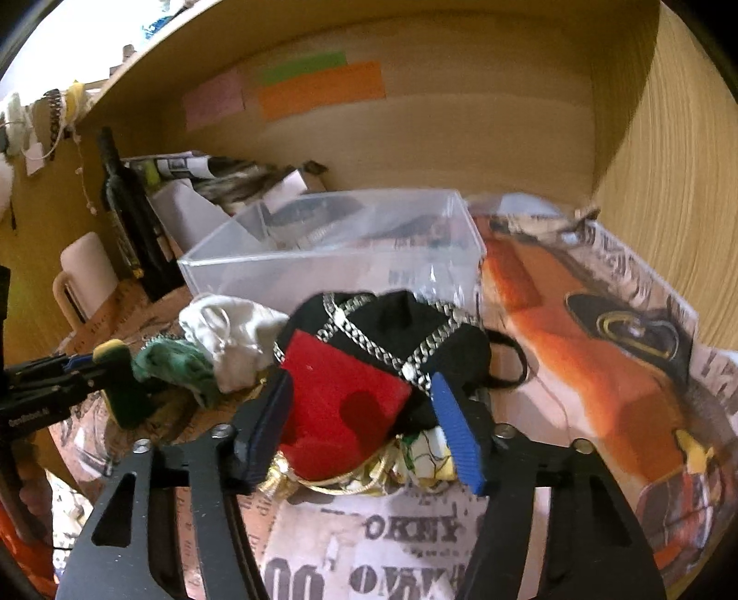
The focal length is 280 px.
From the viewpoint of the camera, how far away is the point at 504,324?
21.6cm

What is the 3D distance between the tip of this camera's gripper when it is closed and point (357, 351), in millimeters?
23

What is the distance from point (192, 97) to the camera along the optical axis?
359mm

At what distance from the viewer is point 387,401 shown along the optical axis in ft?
0.423

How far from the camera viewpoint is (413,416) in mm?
128

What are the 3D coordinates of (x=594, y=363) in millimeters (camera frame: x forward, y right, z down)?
(154, 171, 42)

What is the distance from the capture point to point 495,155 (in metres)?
0.334

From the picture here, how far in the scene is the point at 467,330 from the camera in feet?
0.491

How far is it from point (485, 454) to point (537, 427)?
0.098 metres

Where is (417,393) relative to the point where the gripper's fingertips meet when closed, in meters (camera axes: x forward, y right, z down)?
(0.003, 0.026, 0.006)

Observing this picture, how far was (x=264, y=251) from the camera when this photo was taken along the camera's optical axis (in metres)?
0.356

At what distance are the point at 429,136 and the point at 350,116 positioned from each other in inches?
4.68

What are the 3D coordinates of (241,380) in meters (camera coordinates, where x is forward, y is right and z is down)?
(0.179, -0.083, 0.051)

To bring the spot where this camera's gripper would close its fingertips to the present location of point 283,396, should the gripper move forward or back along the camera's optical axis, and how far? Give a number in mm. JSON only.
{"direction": "back", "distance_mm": 29}

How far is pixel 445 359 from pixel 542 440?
76 mm

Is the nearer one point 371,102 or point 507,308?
point 507,308

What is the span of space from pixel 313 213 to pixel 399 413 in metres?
0.287

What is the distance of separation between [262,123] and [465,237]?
385 mm

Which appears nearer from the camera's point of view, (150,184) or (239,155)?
(150,184)

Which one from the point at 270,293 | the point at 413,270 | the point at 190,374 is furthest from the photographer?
the point at 270,293

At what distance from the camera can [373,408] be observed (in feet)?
0.421

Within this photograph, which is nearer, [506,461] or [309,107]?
[506,461]

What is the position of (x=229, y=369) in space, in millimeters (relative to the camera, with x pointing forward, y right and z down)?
(173, -88, 42)

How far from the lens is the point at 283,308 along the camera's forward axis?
0.241 metres

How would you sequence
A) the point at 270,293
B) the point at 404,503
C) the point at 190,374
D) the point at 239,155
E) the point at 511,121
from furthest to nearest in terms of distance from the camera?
the point at 239,155
the point at 511,121
the point at 270,293
the point at 190,374
the point at 404,503

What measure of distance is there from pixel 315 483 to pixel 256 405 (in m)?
0.060

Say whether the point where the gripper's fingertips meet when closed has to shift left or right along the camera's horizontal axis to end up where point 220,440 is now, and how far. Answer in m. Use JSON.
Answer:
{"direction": "left", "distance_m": 0.042}
